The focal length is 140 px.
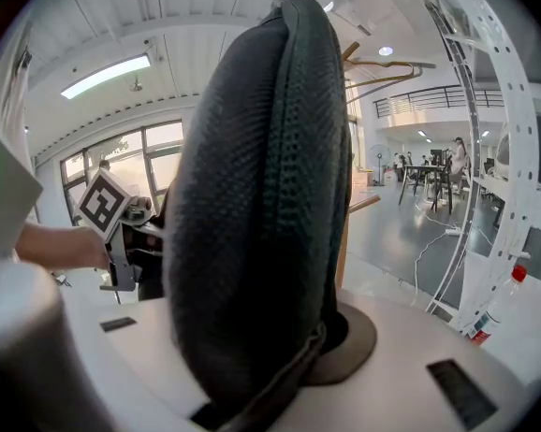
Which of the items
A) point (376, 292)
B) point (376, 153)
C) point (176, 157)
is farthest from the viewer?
point (376, 153)

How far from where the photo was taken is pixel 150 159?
2.506 meters

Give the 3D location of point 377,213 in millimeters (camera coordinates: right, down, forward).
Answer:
(1702, -31, 1903)

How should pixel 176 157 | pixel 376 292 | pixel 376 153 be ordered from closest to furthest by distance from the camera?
pixel 376 292 < pixel 176 157 < pixel 376 153

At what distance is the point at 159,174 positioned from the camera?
2677 millimetres

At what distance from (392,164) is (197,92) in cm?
614.3

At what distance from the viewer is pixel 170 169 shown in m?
2.755

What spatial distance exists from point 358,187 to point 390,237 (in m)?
3.689

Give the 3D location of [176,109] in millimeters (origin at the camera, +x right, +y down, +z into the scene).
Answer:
(-1961, -2170, 2178)

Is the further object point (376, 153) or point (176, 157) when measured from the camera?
point (376, 153)

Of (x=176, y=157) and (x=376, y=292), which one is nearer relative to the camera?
(x=376, y=292)

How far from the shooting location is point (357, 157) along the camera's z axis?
4801 mm

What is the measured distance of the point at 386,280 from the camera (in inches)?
31.80

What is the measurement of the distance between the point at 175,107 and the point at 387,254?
4.054 m

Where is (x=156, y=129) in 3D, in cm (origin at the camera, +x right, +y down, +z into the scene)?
(-262.3, -195.8, 241.6)

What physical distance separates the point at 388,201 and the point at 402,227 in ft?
4.550

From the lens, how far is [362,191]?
3.616m

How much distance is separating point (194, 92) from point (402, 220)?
171.95 inches

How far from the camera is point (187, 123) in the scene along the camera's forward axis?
8.075 feet

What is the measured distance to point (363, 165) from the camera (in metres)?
4.724

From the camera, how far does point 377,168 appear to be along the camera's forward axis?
13.862ft

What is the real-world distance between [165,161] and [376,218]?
4.233 metres
